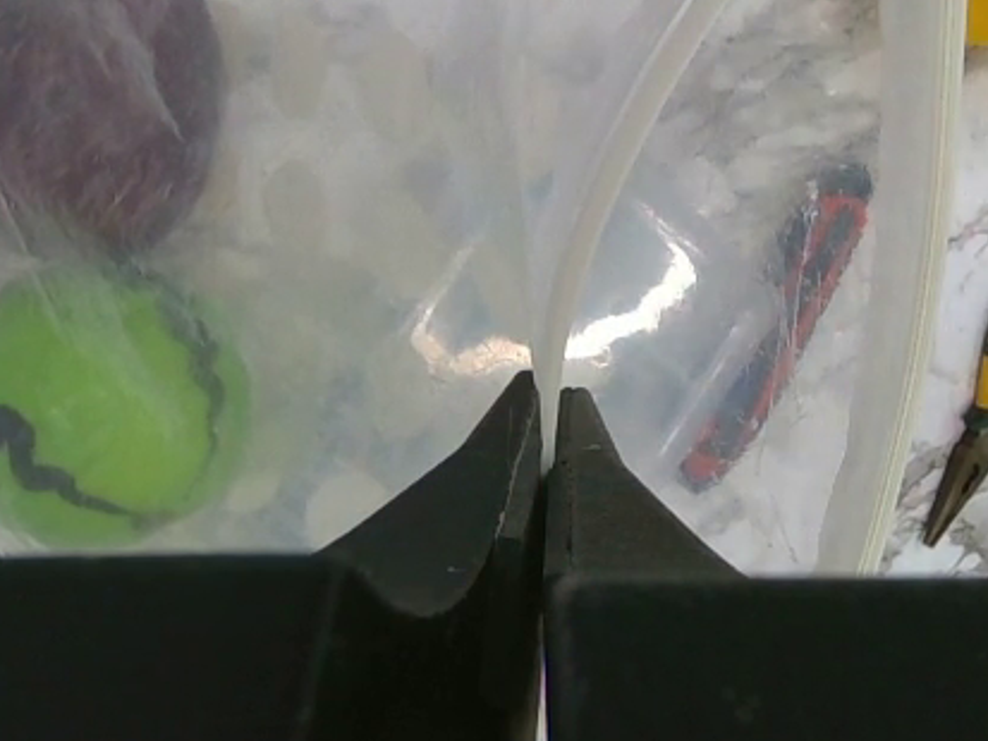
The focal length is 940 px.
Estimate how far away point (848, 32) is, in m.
0.418
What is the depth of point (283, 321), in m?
0.325
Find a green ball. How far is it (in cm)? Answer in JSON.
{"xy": [87, 400], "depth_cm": 29.4}
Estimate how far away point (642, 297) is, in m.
0.383
